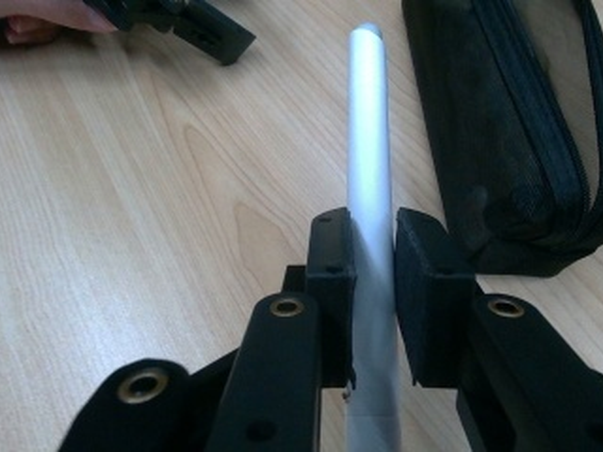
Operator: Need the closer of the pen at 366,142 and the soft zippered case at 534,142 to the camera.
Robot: The pen is closer to the camera.
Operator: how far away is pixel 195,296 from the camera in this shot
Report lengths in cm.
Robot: Roughly 17.9 cm from the viewpoint.
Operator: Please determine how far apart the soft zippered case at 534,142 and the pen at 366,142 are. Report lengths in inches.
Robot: Close to 2.6 in.
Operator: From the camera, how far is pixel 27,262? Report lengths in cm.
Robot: Close to 18.9 cm.
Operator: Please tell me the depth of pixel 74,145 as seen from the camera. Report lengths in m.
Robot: I'd estimate 0.221 m.
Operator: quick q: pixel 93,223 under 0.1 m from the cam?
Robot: No.
